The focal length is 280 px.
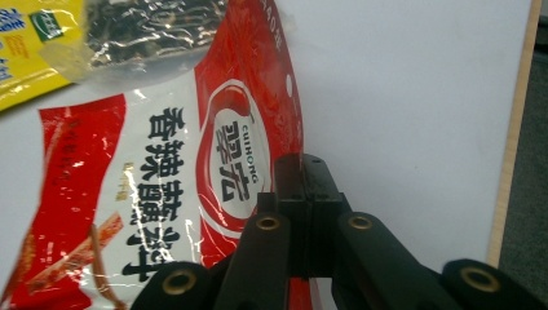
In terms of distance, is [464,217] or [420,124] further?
[420,124]

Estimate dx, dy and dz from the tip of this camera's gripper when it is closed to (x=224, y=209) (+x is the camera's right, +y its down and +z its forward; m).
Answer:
(-0.039, 0.028, 0.062)

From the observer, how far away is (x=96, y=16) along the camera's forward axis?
23.6cm

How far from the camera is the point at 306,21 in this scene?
9.94 inches

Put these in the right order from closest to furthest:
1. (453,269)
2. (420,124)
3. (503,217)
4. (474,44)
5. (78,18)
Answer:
(453,269) → (503,217) → (420,124) → (474,44) → (78,18)

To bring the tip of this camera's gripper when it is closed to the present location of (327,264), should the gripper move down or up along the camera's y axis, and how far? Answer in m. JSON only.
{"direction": "down", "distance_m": 0.025}

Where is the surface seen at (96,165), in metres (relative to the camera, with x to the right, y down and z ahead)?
(-0.125, 0.008, 0.197)

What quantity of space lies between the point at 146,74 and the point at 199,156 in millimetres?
98

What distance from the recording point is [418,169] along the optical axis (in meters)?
0.182

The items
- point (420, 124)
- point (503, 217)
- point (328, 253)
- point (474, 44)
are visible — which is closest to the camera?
point (328, 253)

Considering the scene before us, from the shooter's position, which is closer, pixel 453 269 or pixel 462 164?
pixel 453 269

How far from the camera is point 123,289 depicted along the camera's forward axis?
162 millimetres

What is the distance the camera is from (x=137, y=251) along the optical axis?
0.171 m

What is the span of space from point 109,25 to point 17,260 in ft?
0.593

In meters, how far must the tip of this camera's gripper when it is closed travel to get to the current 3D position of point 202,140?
0.105

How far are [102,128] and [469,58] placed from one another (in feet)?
0.944

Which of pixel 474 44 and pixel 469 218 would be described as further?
pixel 474 44

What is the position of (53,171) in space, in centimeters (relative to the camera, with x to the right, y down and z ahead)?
(-15.5, 1.1, 19.6)

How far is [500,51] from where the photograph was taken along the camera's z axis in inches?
8.74

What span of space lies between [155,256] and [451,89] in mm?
235

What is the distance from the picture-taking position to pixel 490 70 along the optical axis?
0.702 feet

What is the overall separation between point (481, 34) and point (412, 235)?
0.610 feet

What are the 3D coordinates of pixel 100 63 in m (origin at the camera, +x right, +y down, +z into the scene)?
(-0.138, -0.072, 0.221)

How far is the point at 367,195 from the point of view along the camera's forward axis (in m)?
0.177

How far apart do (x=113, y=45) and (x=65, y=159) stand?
0.095 m

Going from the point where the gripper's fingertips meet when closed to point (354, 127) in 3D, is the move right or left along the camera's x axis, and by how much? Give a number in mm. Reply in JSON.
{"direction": "right", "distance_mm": 49}

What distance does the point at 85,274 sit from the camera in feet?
0.550
